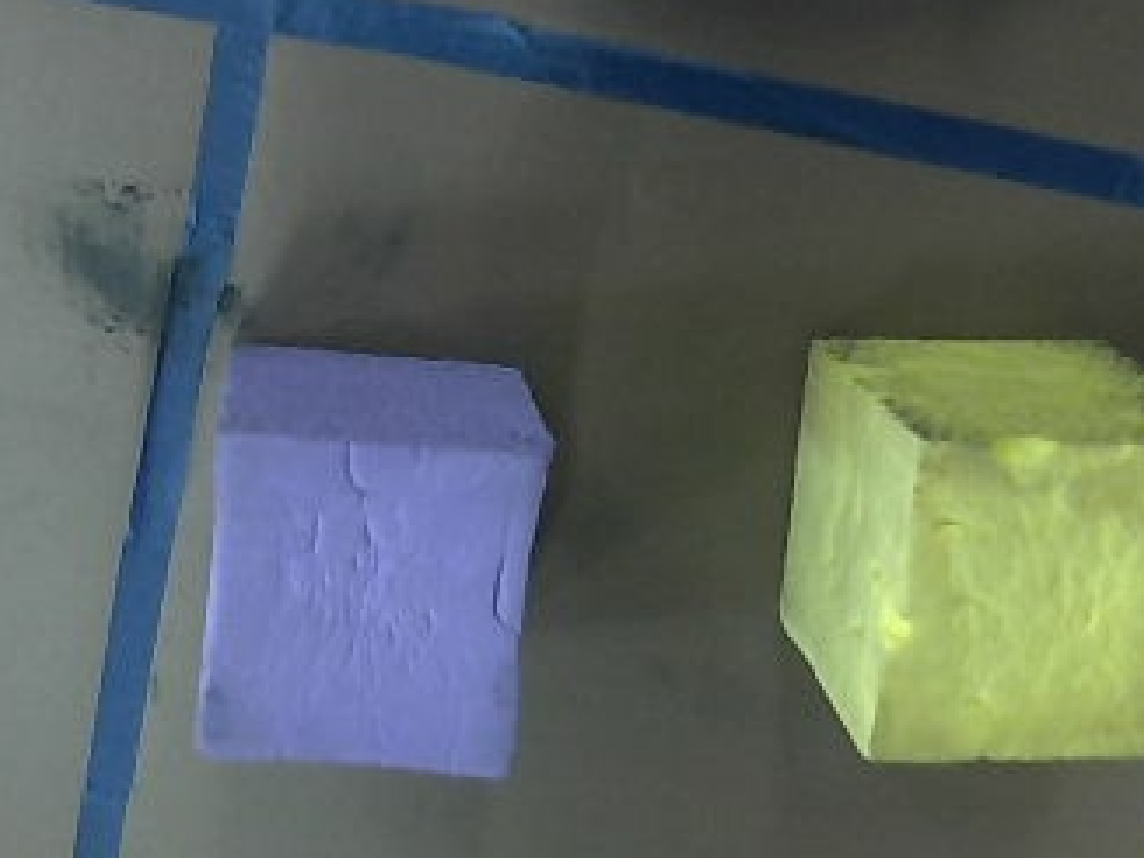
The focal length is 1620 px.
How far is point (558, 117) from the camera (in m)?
0.311
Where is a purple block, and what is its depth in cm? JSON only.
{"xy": [379, 485], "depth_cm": 27.2}
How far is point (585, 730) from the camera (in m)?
0.354
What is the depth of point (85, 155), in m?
0.311
